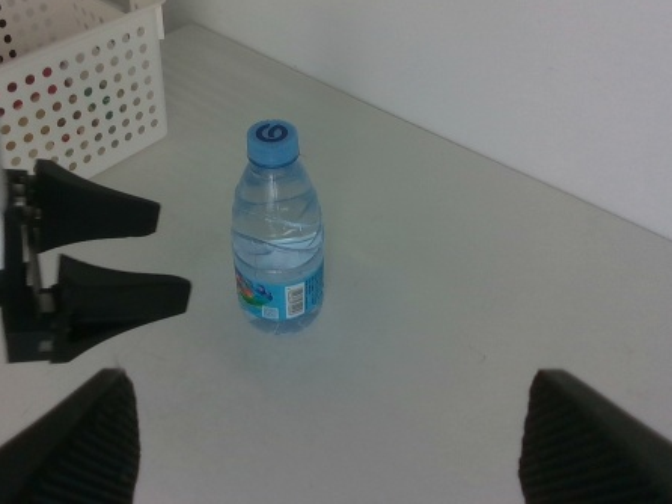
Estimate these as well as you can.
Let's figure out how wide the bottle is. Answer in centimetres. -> 5.9 cm
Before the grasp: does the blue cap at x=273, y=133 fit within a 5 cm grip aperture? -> yes
